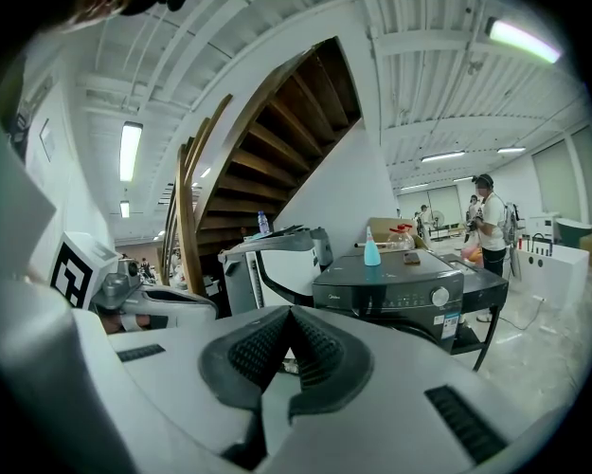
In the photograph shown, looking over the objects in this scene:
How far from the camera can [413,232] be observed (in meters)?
1.15

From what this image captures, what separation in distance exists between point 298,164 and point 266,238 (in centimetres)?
119.9

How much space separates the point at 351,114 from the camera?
1568 millimetres

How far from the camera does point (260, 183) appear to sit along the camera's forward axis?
1705 millimetres

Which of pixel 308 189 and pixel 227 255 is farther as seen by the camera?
pixel 308 189

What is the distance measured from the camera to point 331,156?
6.137 ft

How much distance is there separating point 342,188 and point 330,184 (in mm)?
182

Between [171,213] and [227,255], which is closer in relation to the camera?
[227,255]

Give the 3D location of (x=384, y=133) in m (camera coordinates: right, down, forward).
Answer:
(1.554, -1.817, 1.970)

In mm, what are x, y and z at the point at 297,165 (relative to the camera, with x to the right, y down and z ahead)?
(26, -915, 1723)

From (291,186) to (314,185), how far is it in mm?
346

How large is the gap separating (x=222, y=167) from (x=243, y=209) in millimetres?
721

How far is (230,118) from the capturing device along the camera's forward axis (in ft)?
3.71

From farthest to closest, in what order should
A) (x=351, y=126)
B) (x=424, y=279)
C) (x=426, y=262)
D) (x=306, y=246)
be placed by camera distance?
(x=351, y=126) > (x=306, y=246) > (x=426, y=262) > (x=424, y=279)

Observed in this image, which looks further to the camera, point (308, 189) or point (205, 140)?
point (308, 189)

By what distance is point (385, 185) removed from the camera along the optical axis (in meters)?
1.71

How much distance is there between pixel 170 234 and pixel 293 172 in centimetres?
209.4

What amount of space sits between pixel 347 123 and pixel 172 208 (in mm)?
2646

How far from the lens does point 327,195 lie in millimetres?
1973

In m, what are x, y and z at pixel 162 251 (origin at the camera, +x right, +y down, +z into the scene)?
(-2.566, 0.289, 2.160)

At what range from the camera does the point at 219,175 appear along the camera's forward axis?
3.618 ft

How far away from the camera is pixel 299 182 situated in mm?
2075

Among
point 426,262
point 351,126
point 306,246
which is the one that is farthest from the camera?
point 351,126
